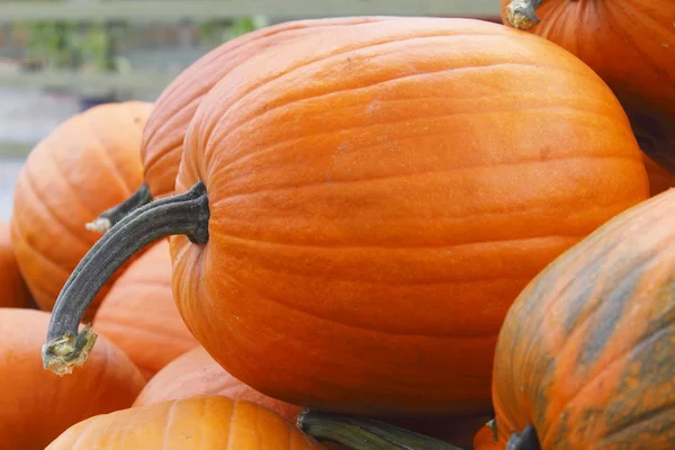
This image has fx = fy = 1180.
Depth reading at the large orange pumpkin at (377, 212)?
A: 355 centimetres
B: 167 centimetres
C: 755 centimetres
D: 78 centimetres
Answer: D: 78 centimetres
Depth reading at the curved pumpkin stem at (111, 260)?
A: 40 centimetres
B: 87 centimetres
Answer: B: 87 centimetres
How wide is the large orange pumpkin at (377, 212), so I know how far to open the claw?
A: 18 centimetres
B: 44 centimetres
C: 69 centimetres
D: 28 centimetres
Answer: D: 28 centimetres
If you measured the longest edge of the curved pumpkin stem at (111, 260) and of the large orange pumpkin at (377, 212), which would be greater?
A: the large orange pumpkin
B: the curved pumpkin stem
Answer: A: the large orange pumpkin
